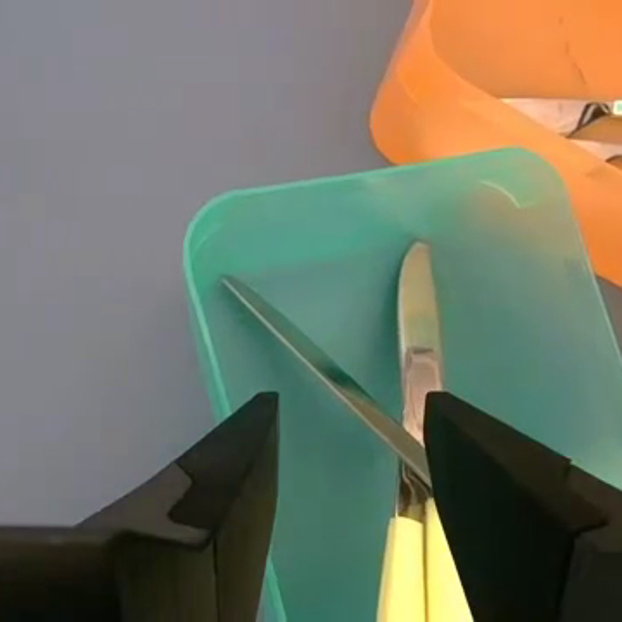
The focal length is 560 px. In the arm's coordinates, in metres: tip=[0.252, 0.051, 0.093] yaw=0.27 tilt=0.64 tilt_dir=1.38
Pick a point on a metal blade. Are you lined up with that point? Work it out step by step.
Metal blade: at (284, 329)
Spot straight below the gripper: (239, 426)
Gap right in the image ≈ 0.012 m
Gap up in the image ≈ 0.034 m
Image right, in the arm's axes = (cos(yaw), sin(yaw)) = (cos(0.27), sin(0.27)) = (0.964, 0.267)
Image up, in the arm's axes = (-sin(yaw), cos(yaw)) = (-0.267, 0.964)
Move = gap right * image right + gap up * image up = 0.012 * (0.964, 0.267) + 0.034 * (-0.267, 0.964) = (0.002, 0.036) m
Target = tip + move = (0.252, 0.051) + (0.002, 0.036) = (0.254, 0.087) m
Length of the move = sqrt(0.002^2 + 0.036^2) = 0.036 m
Lined up (within 0.02 m)? 0.036 >= 0.02, so no
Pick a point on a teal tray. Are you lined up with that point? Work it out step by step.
Teal tray: at (311, 239)
Spot straight below the gripper: (239, 426)
Gap right in the image ≈ 0.021 m
Gap up in the image ≈ 0.067 m
Image right, in the arm's axes = (cos(yaw), sin(yaw)) = (cos(0.27), sin(0.27)) = (0.964, 0.267)
Image up, in the arm's axes = (-sin(yaw), cos(yaw)) = (-0.267, 0.964)
Move = gap right * image right + gap up * image up = 0.021 * (0.964, 0.267) + 0.067 * (-0.267, 0.964) = (0.002, 0.070) m
Target = tip + move = (0.252, 0.051) + (0.002, 0.070) = (0.254, 0.121) m
Length of the move = sqrt(0.002^2 + 0.070^2) = 0.070 m
Lined up (within 0.02 m)? 0.070 >= 0.02, so no
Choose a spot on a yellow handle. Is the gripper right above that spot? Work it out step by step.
Yellow handle: at (403, 564)
Spot straight below the gripper: (239, 426)
Gap right in the image ≈ 0.042 m
Gap up in the image ≈ -0.042 m
Image right, in the arm's axes = (cos(yaw), sin(yaw)) = (cos(0.27), sin(0.27)) = (0.964, 0.267)
Image up, in the arm's axes = (-sin(yaw), cos(yaw)) = (-0.267, 0.964)
Move = gap right * image right + gap up * image up = 0.042 * (0.964, 0.267) + (-0.042) * (-0.267, 0.964) = (0.052, -0.029) m
Target = tip + move = (0.252, 0.051) + (0.052, -0.029) = (0.304, 0.022) m
Length of the move = sqrt(0.052^2 + (-0.029)^2) = 0.060 m
Lined up (within 0.02 m)? 0.060 >= 0.02, so no
